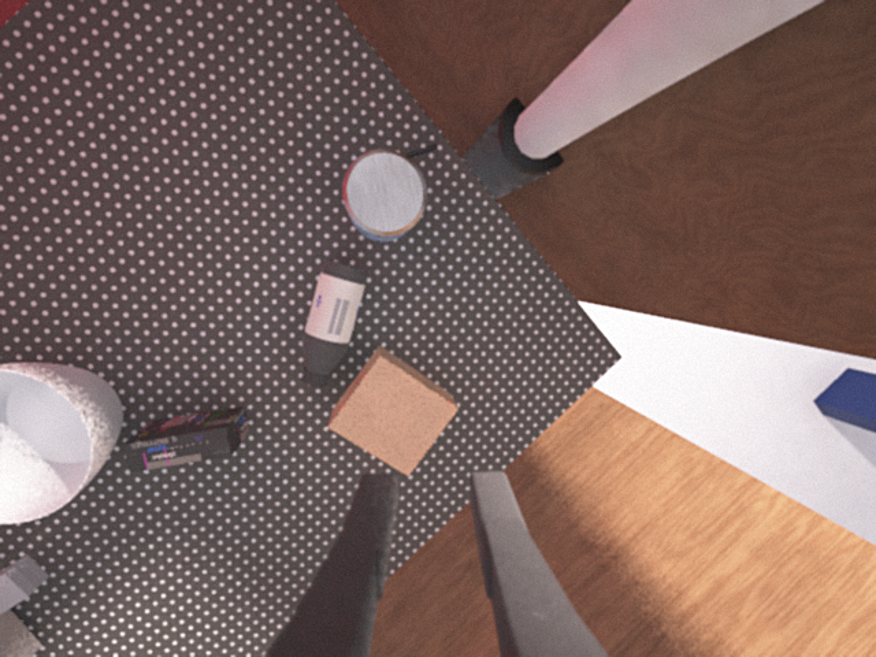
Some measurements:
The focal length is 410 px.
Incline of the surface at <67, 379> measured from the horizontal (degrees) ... 81
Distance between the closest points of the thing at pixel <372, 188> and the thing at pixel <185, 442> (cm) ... 24.1
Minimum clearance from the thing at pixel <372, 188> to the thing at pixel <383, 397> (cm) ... 12.1
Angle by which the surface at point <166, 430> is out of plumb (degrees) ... 0
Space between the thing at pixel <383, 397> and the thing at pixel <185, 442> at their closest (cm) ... 9.7
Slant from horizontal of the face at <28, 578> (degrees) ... 90
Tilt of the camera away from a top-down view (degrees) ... 13
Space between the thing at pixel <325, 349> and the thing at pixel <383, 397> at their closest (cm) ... 2.4
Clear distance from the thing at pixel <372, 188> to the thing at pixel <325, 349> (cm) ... 3.5
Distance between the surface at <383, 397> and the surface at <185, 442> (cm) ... 20.1
